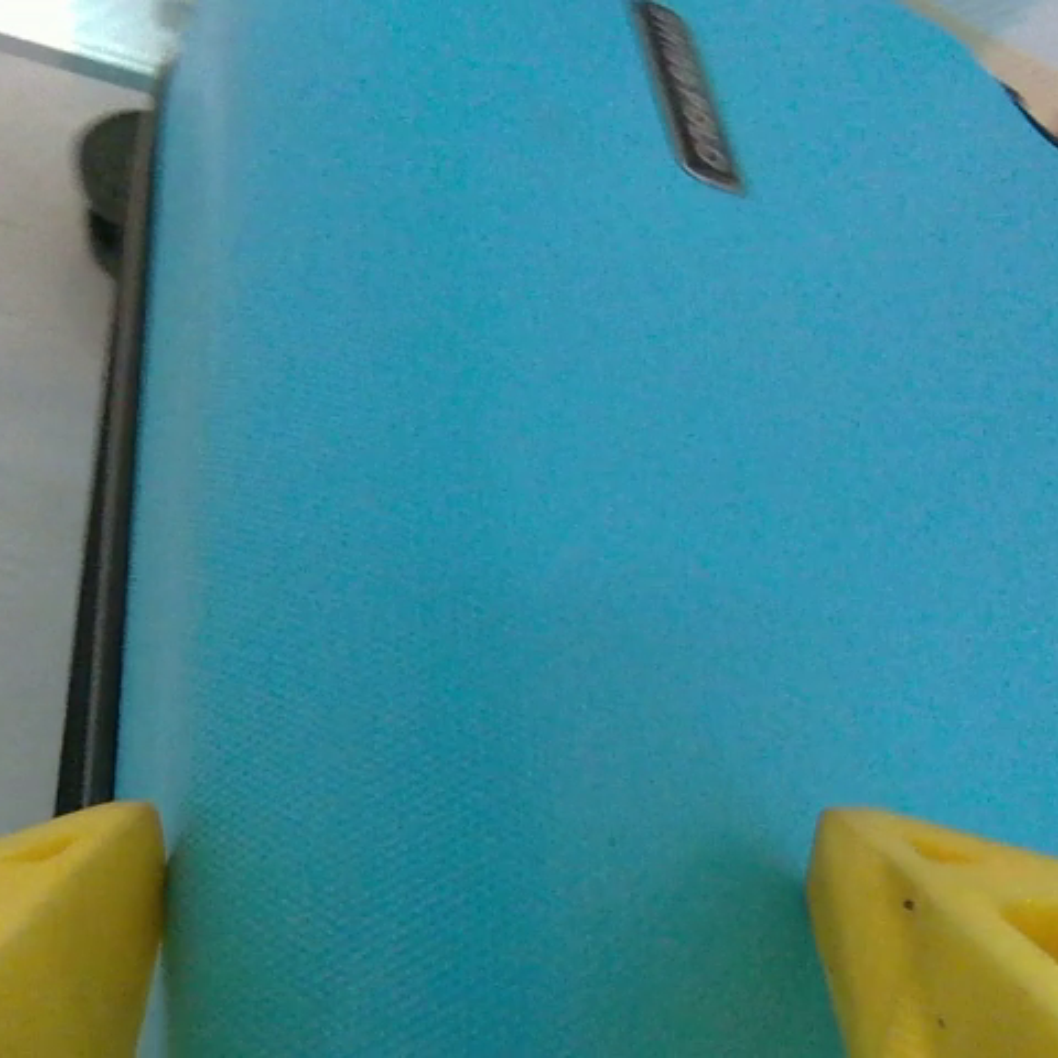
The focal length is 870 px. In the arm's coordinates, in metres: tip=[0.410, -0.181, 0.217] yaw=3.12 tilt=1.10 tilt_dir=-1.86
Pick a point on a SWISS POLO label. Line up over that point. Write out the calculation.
SWISS POLO label: pixel (682, 87)
Going straight down, the gripper lands at: (493, 859)
Error right in the picture: about 0.039 m
Error up in the picture: about 0.156 m
Picture right, in the arm's axes = (cos(yaw), sin(yaw)) = (cos(3.12), sin(3.12)) = (-1.000, 0.022)
Picture up, in the arm's axes = (-sin(yaw), cos(yaw)) = (-0.022, -1.000)
Move = error right * picture right + error up * picture up = 0.039 * (-1.000, 0.022) + 0.156 * (-0.022, -1.000) = (-0.042, -0.155) m
Target = tip + move = (0.410, -0.181) + (-0.042, -0.155) = (0.368, -0.336) m
Distance to move = sqrt((-0.042)^2 + (-0.155)^2) = 0.161 m
Lined up to begin with (within 0.02 m)? 0.161 >= 0.02, so no
